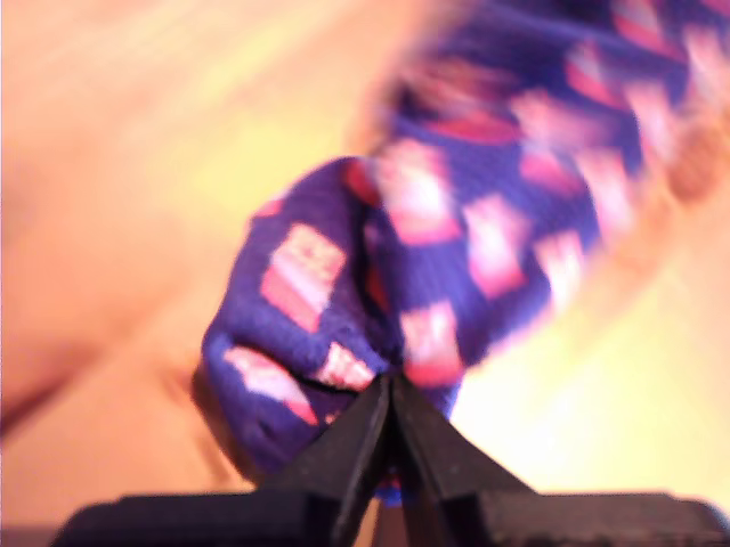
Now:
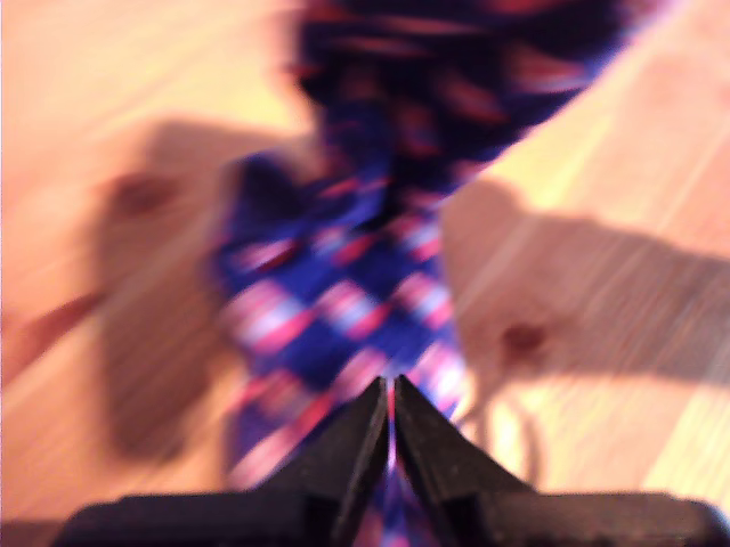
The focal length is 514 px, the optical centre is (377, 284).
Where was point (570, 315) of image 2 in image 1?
out of view
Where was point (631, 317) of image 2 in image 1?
out of view
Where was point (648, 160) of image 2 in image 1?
out of view
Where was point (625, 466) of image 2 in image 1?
out of view
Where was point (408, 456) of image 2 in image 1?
on the gripper
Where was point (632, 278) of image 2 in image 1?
out of view
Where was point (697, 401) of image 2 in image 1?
out of view
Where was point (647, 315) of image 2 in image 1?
out of view
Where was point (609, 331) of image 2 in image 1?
out of view
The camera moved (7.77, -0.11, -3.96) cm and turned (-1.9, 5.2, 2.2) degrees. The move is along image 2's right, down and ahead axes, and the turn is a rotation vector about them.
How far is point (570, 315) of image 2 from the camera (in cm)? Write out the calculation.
Same point in image 1: out of view, so can't triangulate
Estimated depth ≈ 20.2 cm
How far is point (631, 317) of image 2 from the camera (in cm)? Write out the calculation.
Same point in image 1: out of view, so can't triangulate
Estimated depth ≈ 20.5 cm
